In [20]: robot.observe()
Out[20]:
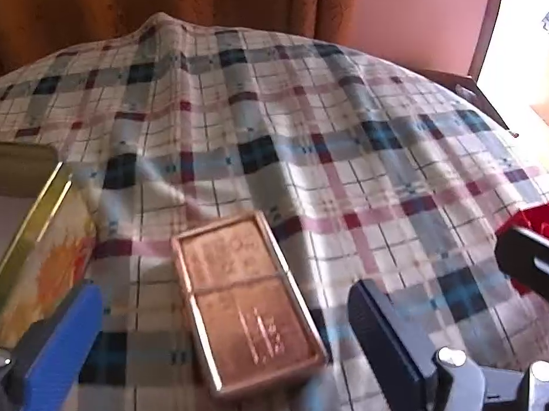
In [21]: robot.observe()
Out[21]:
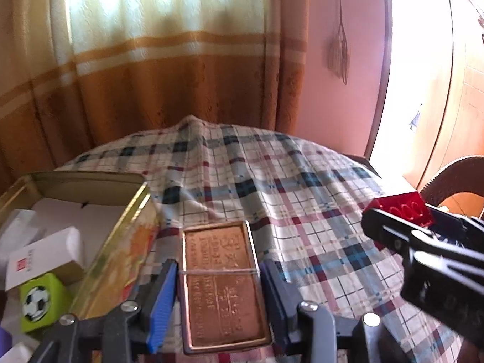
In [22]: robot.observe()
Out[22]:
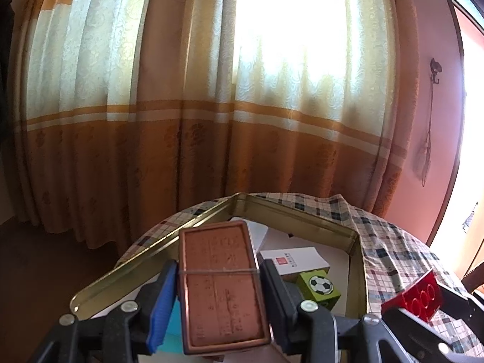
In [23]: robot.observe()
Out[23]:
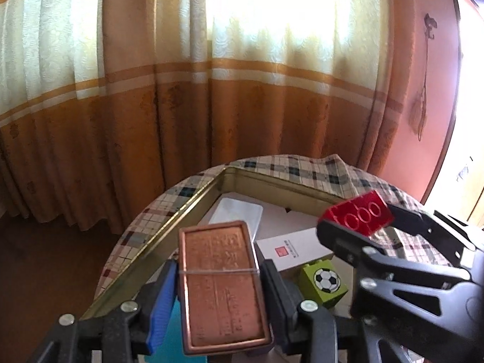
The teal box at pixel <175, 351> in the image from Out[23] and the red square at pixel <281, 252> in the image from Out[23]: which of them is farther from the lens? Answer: The red square is further away.
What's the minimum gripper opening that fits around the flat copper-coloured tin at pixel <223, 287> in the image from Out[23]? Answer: I'd put it at 41 mm.
